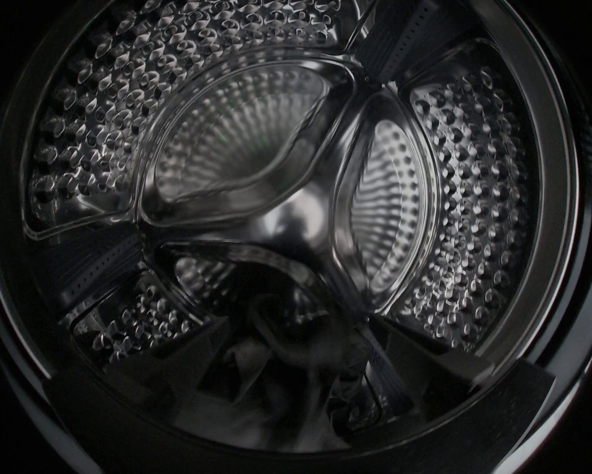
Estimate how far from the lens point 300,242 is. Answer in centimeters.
19.0 cm

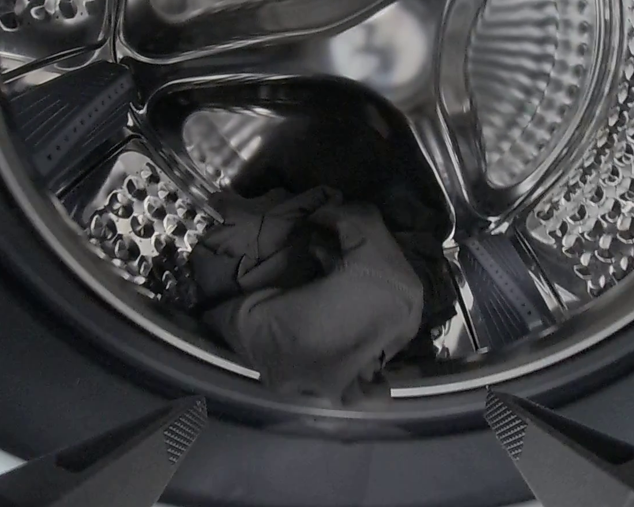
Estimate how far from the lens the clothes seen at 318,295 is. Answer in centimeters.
13.5 cm

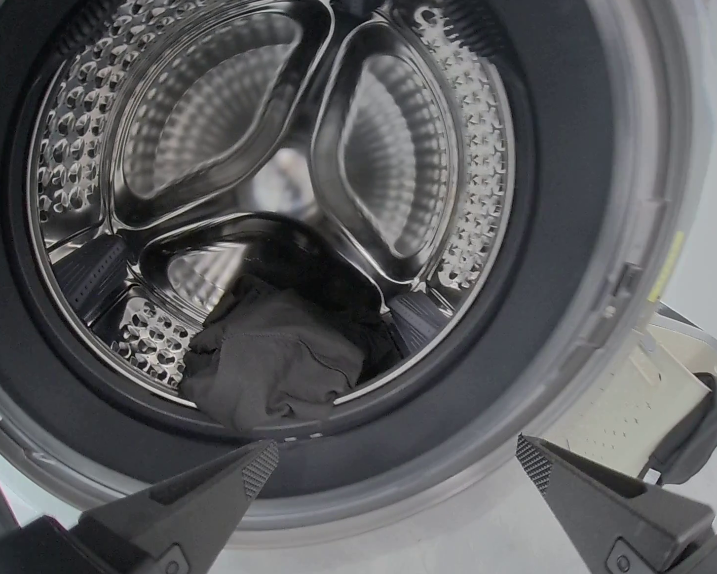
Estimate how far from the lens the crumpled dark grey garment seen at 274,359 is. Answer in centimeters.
17.2 cm

